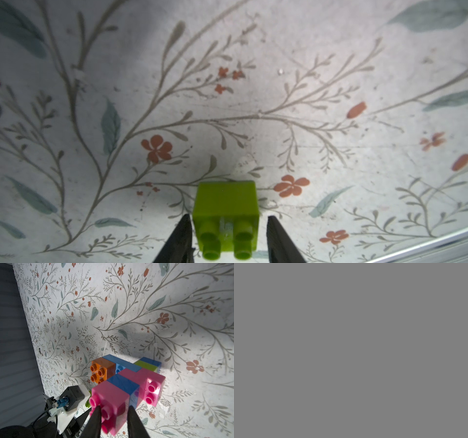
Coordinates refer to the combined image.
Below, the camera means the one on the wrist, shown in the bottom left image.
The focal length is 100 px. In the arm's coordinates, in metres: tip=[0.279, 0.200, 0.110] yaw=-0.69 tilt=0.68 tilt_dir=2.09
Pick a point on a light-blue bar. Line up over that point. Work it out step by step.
Light-blue bar: at (122, 362)
Going straight down, the gripper lands at: (117, 411)
Gap right in the image ≈ -0.033 m (measured parallel to the ground, though from here the point appears right of the landing spot)
Gap up in the image ≈ 0.023 m
Image right, in the arm's axes = (cos(yaw), sin(yaw)) = (cos(-0.69), sin(-0.69)) = (0.771, -0.637)
Image up, in the arm's axes = (-sin(yaw), cos(yaw)) = (0.637, 0.771)
Move = gap right * image right + gap up * image up = -0.033 * (0.771, -0.637) + 0.023 * (0.637, 0.771) = (-0.011, 0.039) m
Goal = tip + move = (0.279, 0.200) + (-0.011, 0.039) = (0.268, 0.239) m
Distance to move = sqrt((-0.011)^2 + 0.039^2) = 0.041 m
Lined up already (within 0.02 m)? 0.041 >= 0.02, so no
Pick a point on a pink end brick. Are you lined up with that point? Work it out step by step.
Pink end brick: at (108, 394)
Going straight down, the gripper lands at: (117, 411)
Gap right in the image ≈ -0.007 m
Gap up in the image ≈ 0.016 m
Image right, in the arm's axes = (cos(yaw), sin(yaw)) = (cos(-0.69), sin(-0.69)) = (0.771, -0.637)
Image up, in the arm's axes = (-sin(yaw), cos(yaw)) = (0.637, 0.771)
Move = gap right * image right + gap up * image up = -0.007 * (0.771, -0.637) + 0.016 * (0.637, 0.771) = (0.005, 0.017) m
Goal = tip + move = (0.279, 0.200) + (0.005, 0.017) = (0.284, 0.217) m
Distance to move = sqrt(0.005^2 + 0.017^2) = 0.018 m
Lined up (within 0.02 m)? 0.018 < 0.02, so yes
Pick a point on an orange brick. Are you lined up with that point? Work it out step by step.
Orange brick: at (102, 368)
Going straight down, the gripper lands at: (117, 411)
Gap right in the image ≈ -0.047 m
Gap up in the image ≈ 0.019 m
Image right, in the arm's axes = (cos(yaw), sin(yaw)) = (cos(-0.69), sin(-0.69)) = (0.771, -0.637)
Image up, in the arm's axes = (-sin(yaw), cos(yaw)) = (0.637, 0.771)
Move = gap right * image right + gap up * image up = -0.047 * (0.771, -0.637) + 0.019 * (0.637, 0.771) = (-0.024, 0.045) m
Goal = tip + move = (0.279, 0.200) + (-0.024, 0.045) = (0.255, 0.245) m
Distance to move = sqrt((-0.024)^2 + 0.045^2) = 0.051 m
Lined up (within 0.02 m)? 0.051 >= 0.02, so no
